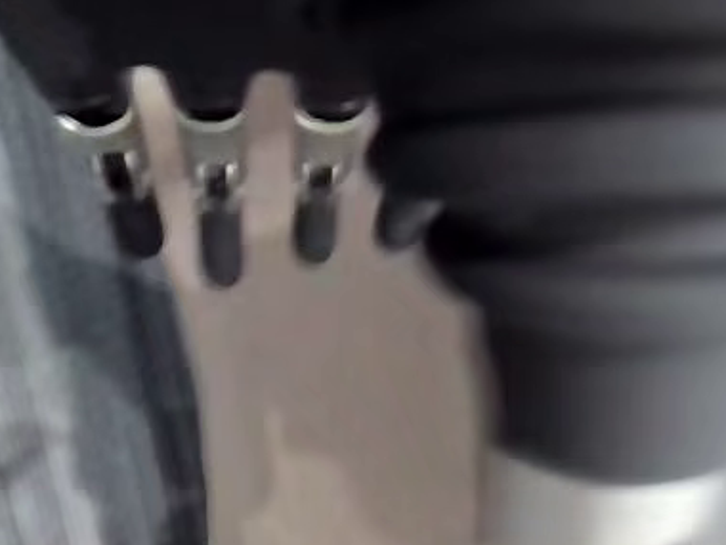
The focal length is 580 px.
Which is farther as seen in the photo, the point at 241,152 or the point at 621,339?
the point at 241,152

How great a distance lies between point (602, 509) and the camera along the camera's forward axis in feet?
0.246

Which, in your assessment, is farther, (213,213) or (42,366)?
(42,366)

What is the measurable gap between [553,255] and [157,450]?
57.9cm

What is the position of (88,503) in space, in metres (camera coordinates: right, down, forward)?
(-0.269, 0.226, 0.519)

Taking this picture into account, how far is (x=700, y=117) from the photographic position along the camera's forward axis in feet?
0.180

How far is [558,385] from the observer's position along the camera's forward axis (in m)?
0.071

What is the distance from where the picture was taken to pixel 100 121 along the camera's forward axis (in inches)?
3.75

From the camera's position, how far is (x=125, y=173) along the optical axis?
112 mm

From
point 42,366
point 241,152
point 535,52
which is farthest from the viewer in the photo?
point 42,366

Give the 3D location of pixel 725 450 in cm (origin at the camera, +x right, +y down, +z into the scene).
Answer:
(3.9, 2.0, 6.8)

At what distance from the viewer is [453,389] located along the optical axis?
0.205 m

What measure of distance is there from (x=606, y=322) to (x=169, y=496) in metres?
0.591

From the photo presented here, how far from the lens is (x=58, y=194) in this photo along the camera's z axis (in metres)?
0.543

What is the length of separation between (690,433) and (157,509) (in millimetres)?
590

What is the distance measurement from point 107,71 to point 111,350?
52.8cm

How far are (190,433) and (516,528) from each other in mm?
561

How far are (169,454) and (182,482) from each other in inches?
1.37

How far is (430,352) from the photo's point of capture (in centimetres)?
21.1

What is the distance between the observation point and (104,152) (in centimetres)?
10.6

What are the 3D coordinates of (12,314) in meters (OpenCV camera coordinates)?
(-0.328, 0.037, 0.506)

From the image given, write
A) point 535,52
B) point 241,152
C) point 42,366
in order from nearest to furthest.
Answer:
point 535,52 → point 241,152 → point 42,366

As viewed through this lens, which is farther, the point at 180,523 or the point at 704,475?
the point at 180,523
